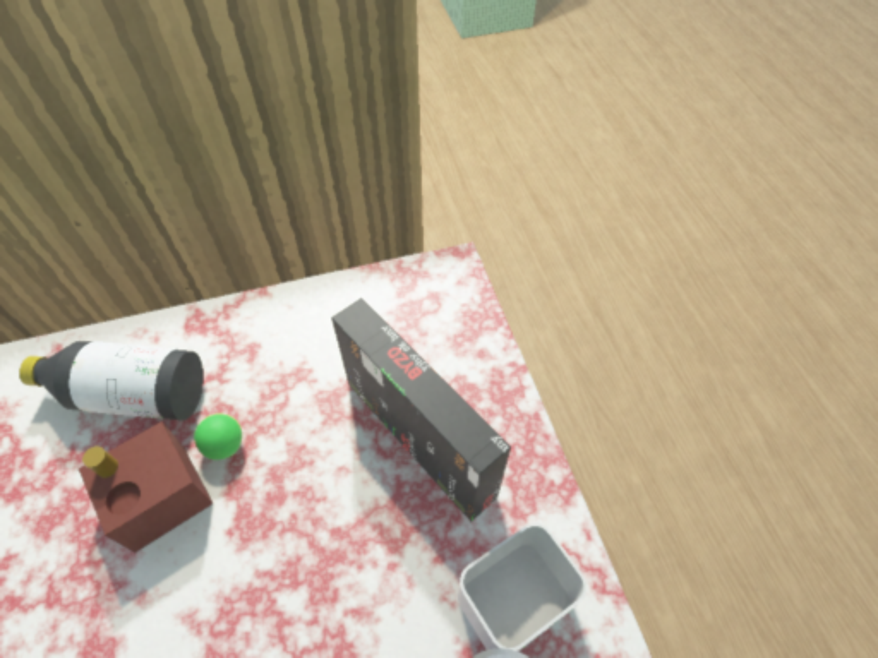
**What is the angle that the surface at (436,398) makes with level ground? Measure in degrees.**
0°.

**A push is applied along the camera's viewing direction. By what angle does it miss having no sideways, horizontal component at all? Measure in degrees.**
34°.

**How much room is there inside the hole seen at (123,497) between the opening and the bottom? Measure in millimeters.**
10 millimetres.

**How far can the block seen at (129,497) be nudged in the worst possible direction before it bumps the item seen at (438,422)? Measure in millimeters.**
164 millimetres.

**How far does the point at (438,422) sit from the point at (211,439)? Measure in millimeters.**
222 millimetres.

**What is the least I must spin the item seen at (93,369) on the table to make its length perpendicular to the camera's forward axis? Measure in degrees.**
6°.

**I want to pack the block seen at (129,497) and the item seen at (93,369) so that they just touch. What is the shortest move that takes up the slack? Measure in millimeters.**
15 millimetres.

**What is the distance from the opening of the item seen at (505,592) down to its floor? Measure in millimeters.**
62 millimetres.

